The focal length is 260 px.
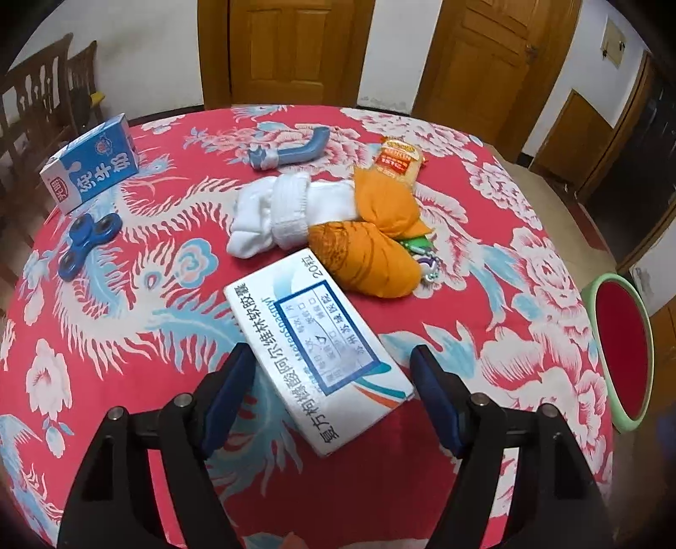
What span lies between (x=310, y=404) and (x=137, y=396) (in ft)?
0.317

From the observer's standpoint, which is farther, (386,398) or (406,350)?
(406,350)

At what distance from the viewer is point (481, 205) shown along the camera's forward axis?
0.211 metres

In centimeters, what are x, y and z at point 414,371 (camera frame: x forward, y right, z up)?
(11.3, 3.7, -4.3)

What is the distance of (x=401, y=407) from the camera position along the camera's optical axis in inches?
4.50

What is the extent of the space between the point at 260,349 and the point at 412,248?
98mm

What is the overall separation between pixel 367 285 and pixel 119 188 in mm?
252

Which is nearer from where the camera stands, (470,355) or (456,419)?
(456,419)

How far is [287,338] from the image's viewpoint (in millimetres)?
108

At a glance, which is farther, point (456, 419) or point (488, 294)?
point (488, 294)

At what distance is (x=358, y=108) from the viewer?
4.513 ft

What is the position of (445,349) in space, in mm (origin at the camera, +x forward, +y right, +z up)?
(132, 62, -39)

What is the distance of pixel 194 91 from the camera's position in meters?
1.158

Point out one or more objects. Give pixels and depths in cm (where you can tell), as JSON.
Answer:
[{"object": "blue spinner", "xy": [86, 245]}, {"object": "blue milk carton", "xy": [91, 163]}, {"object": "white medicine box", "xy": [316, 358], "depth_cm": 10.5}]

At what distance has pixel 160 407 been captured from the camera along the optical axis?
99 mm

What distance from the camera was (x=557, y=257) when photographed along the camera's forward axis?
0.193 metres

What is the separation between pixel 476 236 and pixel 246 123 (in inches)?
10.60

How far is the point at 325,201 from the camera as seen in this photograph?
0.138 meters
